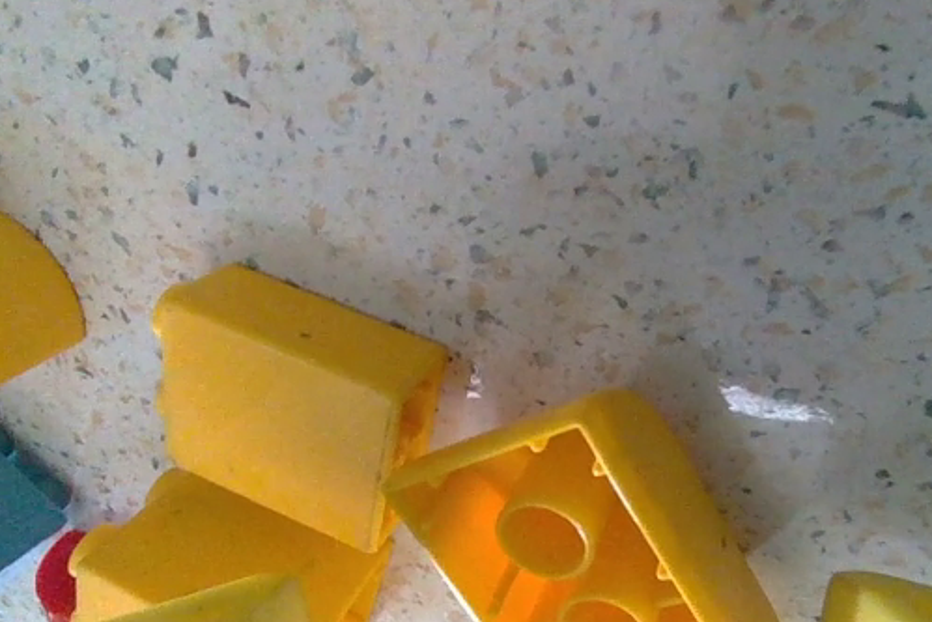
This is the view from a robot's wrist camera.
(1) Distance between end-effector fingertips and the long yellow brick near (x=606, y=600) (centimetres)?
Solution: 0.6 cm.
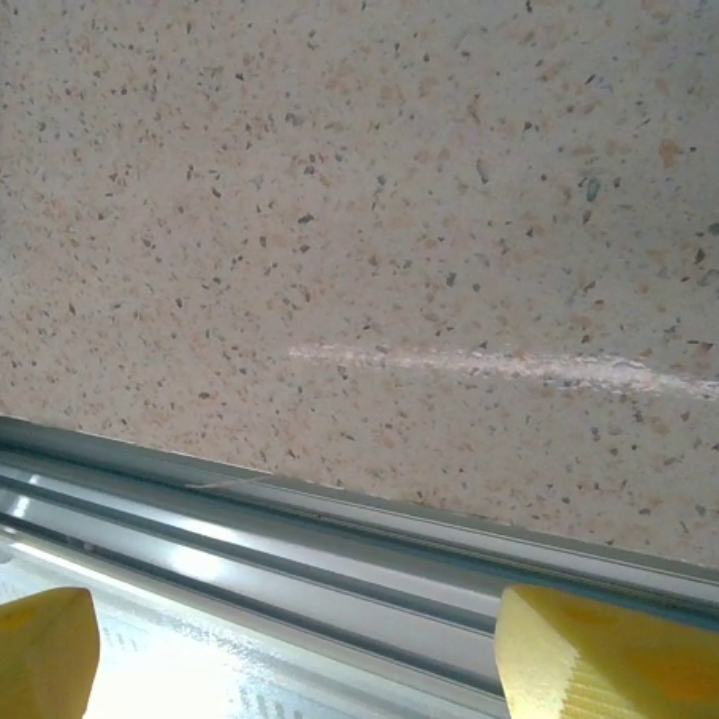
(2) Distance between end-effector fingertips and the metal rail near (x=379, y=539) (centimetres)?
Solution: 14.9 cm.
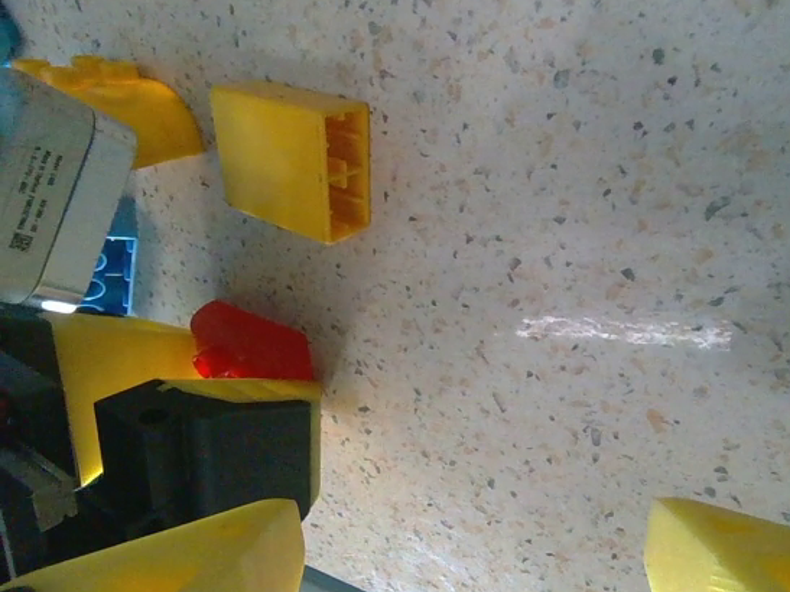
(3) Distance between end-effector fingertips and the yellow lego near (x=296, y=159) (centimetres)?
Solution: 8.9 cm.
